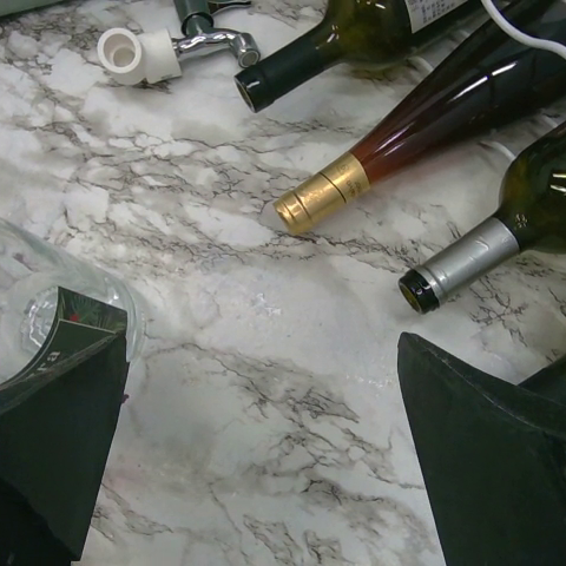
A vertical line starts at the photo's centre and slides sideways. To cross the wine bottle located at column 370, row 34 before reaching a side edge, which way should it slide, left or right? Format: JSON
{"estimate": "right"}
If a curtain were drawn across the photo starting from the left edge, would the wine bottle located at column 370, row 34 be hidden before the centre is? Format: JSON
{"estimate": "no"}
